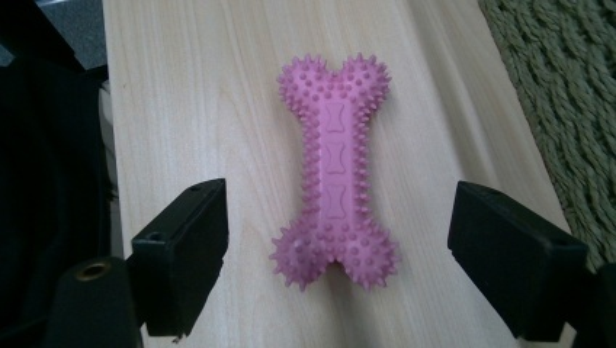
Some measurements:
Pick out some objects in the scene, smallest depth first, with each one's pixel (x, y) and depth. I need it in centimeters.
- pink rubber bone toy: [336, 222]; 14.2 cm
- green knitted fabric: [558, 55]; 14.8 cm
- black fabric: [54, 181]; 24.1 cm

